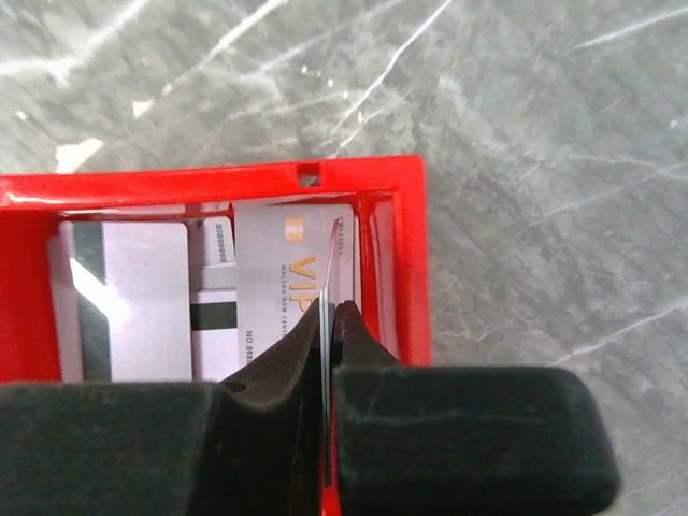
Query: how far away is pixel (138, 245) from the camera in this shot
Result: 184 mm
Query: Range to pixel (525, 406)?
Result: 39 mm
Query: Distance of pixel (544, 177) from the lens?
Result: 213 mm
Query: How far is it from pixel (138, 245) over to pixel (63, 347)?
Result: 57 mm
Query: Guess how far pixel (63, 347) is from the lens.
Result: 187 mm
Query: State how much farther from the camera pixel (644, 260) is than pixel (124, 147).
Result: 33 mm
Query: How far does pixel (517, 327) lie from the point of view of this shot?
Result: 221 mm
